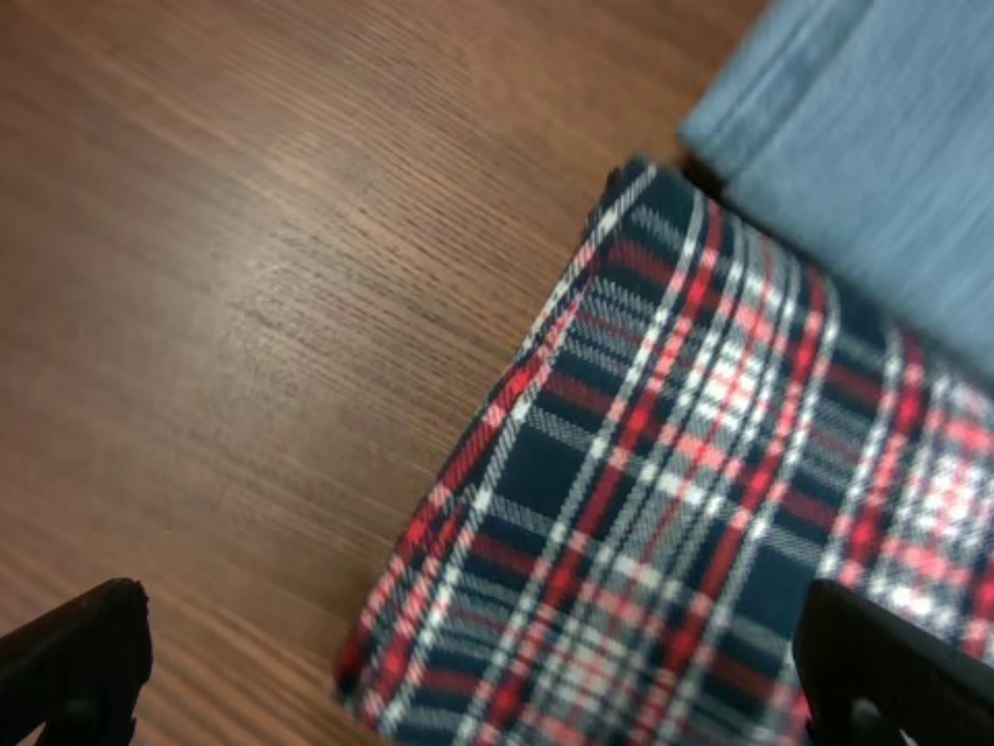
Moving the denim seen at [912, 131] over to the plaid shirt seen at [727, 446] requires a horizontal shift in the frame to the left.
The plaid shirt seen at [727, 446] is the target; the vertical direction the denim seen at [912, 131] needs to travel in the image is down.
